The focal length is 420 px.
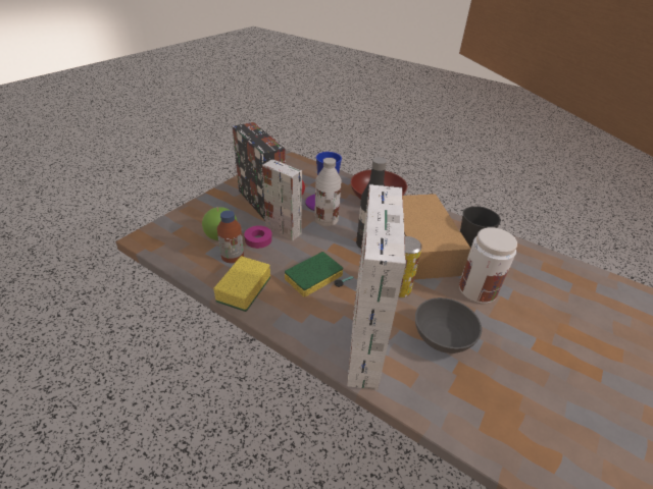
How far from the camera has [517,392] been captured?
2.422ft

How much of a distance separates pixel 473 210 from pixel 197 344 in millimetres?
1313

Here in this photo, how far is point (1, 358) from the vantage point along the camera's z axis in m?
1.702

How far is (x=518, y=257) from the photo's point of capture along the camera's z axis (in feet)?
3.380

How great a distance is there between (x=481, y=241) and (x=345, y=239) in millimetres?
343

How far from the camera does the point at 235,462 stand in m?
1.428

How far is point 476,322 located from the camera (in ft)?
2.636

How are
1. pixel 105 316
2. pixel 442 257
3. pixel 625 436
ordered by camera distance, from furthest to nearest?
pixel 105 316
pixel 442 257
pixel 625 436

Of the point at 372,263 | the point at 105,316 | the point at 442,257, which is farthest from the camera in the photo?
the point at 105,316

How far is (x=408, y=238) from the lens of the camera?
84.9 cm

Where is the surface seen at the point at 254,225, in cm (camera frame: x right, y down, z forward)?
(-18.6, -4.9, 108.2)

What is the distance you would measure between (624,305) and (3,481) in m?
1.865

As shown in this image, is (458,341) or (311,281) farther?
(311,281)

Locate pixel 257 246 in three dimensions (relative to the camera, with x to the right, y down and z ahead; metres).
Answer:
(-0.166, 0.004, 1.008)

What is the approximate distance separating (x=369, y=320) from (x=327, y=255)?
1.190 ft

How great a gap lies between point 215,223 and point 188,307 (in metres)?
1.109

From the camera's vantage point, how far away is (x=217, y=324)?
1885mm

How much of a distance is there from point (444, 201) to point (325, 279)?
80.54 inches

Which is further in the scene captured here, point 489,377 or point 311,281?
point 311,281

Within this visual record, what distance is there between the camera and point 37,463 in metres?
1.398

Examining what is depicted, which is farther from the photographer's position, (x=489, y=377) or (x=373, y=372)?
(x=489, y=377)

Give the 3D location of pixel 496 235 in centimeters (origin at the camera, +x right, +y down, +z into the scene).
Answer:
(34.3, -1.8, 84.4)

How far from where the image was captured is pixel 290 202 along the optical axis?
96.9cm
